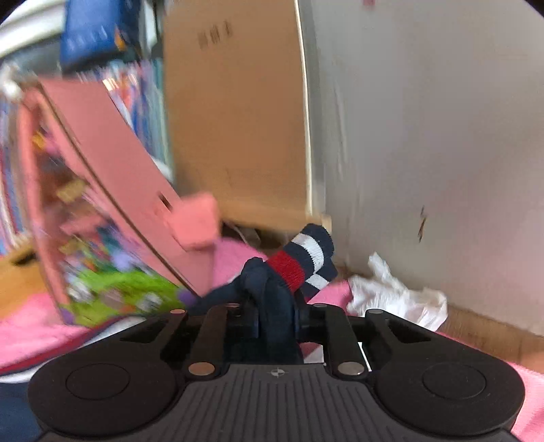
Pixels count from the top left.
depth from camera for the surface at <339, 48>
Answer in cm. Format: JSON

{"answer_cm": 16.3}

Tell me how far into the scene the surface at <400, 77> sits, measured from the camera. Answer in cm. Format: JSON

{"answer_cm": 14.9}

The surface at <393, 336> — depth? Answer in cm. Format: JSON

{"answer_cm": 7.0}

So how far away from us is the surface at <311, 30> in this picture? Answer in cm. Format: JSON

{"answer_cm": 15.1}

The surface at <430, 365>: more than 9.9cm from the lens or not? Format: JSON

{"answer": false}

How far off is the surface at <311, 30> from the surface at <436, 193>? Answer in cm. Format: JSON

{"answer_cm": 16.2}

